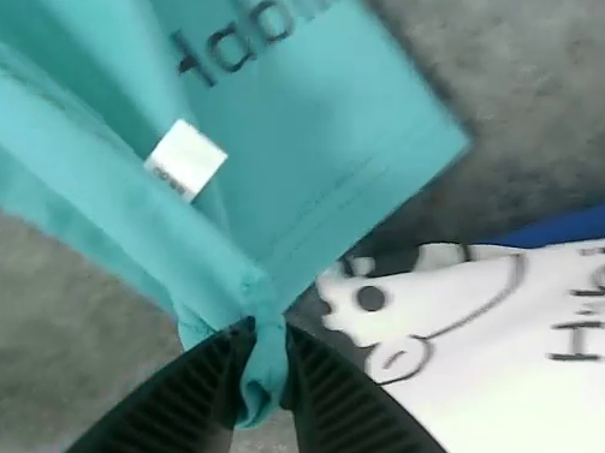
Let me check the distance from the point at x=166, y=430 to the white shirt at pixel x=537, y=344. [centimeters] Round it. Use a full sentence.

The direct distance between the point at x=166, y=430 and the white shirt at pixel x=537, y=344 works out to 16 centimeters.

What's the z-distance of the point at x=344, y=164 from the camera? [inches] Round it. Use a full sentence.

Looking through the camera, the point at x=344, y=164 is about 7 inches away.

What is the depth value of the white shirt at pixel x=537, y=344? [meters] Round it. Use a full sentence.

The camera sees the white shirt at pixel x=537, y=344 at a depth of 0.20 meters.

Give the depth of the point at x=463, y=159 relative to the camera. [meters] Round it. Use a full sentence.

From the lens, the point at x=463, y=159 is about 0.21 meters away.

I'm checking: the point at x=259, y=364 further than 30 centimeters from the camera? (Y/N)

N

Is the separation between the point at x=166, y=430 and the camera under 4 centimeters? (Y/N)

N

